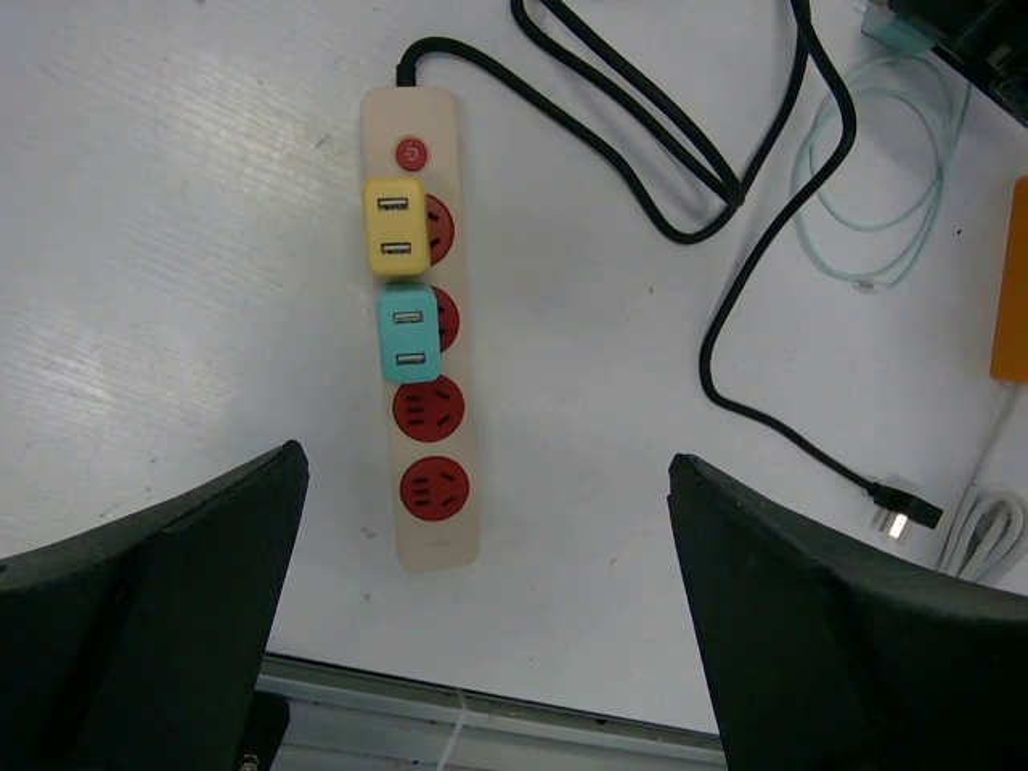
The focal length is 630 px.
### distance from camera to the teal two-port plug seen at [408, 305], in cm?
around 26.8 cm

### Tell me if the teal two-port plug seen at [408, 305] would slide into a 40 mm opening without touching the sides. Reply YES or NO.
YES

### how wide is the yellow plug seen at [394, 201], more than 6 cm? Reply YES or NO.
NO

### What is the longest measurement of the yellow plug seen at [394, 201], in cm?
around 4.0 cm

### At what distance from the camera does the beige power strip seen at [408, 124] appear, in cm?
around 29.9 cm

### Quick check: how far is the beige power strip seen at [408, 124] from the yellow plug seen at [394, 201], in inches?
around 2.5 in

